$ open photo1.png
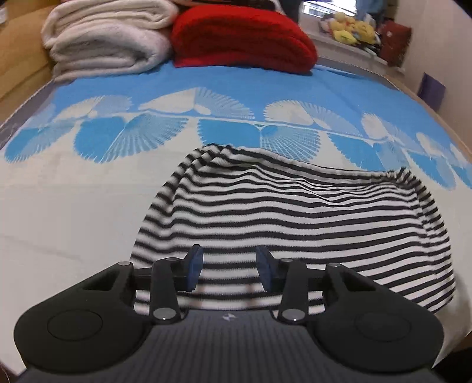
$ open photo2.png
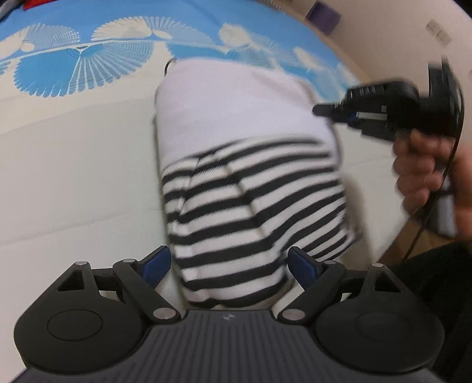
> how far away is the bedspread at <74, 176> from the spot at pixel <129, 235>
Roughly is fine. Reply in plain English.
Around 86 mm.
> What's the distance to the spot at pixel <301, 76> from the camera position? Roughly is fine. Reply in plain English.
It's roughly 529 mm from the lens.
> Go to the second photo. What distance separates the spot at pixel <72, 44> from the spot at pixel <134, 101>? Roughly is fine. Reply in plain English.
It's about 251 mm.
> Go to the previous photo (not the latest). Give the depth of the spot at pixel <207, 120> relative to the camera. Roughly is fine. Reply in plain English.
Somewhere near 466 mm.
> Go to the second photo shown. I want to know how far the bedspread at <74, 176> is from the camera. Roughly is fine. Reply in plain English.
Depth: 182 mm.
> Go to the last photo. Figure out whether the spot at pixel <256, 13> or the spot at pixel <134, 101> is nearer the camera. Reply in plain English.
The spot at pixel <134, 101> sits closer.
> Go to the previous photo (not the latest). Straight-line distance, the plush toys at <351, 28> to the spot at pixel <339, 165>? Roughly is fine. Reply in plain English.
My estimate is 1401 mm.
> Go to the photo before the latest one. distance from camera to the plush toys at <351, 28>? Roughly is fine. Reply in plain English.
About 1013 mm from the camera.
